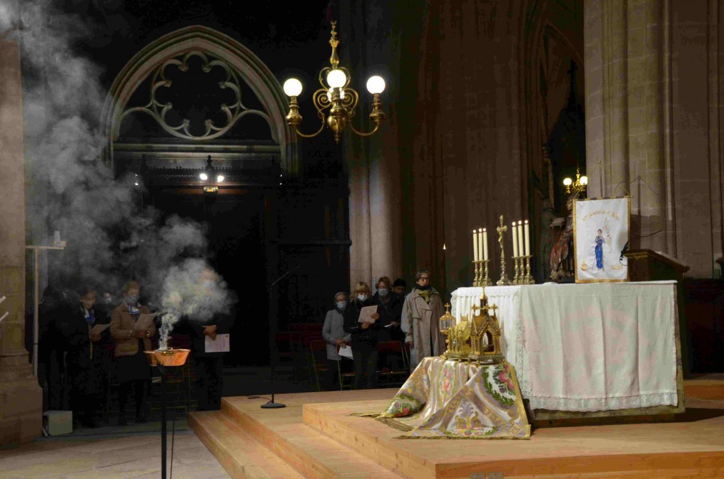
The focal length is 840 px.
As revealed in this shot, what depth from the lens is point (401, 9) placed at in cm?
1469

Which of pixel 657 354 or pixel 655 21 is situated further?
pixel 655 21

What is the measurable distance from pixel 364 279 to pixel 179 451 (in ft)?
26.4

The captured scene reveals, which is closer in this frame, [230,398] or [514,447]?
[514,447]

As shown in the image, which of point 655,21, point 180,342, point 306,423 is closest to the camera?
point 306,423

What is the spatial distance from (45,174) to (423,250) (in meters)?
6.50

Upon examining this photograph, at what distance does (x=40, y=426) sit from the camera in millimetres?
8547

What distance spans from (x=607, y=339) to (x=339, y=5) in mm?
12047

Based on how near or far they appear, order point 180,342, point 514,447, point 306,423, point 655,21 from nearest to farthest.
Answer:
1. point 514,447
2. point 306,423
3. point 655,21
4. point 180,342

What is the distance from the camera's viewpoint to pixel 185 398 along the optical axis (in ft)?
34.2

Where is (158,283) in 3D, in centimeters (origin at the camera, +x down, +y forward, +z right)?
(77, 1470, -358)

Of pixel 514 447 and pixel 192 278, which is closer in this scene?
pixel 514 447

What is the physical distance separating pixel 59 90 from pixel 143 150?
5.92 feet

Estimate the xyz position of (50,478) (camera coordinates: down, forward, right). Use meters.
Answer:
(1.88, 6.55, -2.44)

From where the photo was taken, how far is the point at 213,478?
6594 mm

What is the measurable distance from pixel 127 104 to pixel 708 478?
13.4 meters

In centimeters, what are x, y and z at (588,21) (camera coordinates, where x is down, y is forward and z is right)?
(-241, 924, 250)

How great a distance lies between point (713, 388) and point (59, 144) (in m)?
11.2

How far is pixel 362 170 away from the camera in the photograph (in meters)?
15.8

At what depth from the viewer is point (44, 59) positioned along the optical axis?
1348 cm

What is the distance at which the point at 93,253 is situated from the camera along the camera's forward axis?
14695 millimetres

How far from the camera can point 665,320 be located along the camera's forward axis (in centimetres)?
587

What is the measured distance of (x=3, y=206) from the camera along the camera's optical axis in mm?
8539
